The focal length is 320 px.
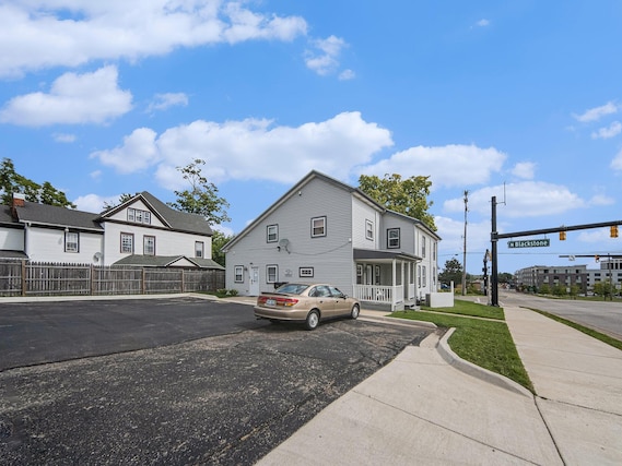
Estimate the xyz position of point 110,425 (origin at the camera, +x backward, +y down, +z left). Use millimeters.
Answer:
(-3720, 2200, 2273)

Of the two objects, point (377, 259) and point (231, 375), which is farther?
point (377, 259)

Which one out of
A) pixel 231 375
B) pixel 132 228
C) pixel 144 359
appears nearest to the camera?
pixel 231 375

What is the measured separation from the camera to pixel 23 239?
24349 mm

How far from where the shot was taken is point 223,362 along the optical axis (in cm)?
621

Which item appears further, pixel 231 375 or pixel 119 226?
pixel 119 226

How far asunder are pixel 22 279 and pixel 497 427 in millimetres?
24988

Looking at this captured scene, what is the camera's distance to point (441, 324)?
11377 mm

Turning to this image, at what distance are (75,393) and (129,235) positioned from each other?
2741 cm

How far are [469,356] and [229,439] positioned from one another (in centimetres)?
549

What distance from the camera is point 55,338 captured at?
26.7 feet

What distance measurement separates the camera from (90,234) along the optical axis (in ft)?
87.3

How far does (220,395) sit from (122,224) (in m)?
28.3

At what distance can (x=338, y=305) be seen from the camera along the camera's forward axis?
11.5 meters

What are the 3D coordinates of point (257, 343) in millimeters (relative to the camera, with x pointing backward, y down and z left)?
(-7970, 2759, 1315)

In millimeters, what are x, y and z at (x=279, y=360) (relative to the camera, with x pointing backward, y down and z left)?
(-6393, 2570, 619)

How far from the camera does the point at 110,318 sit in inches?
462

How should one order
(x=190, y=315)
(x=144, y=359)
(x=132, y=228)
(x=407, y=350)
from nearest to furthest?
(x=144, y=359) < (x=407, y=350) < (x=190, y=315) < (x=132, y=228)

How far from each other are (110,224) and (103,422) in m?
28.0

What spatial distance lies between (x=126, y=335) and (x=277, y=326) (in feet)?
14.0

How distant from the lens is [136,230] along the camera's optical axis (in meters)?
29.3

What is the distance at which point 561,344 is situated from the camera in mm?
8789
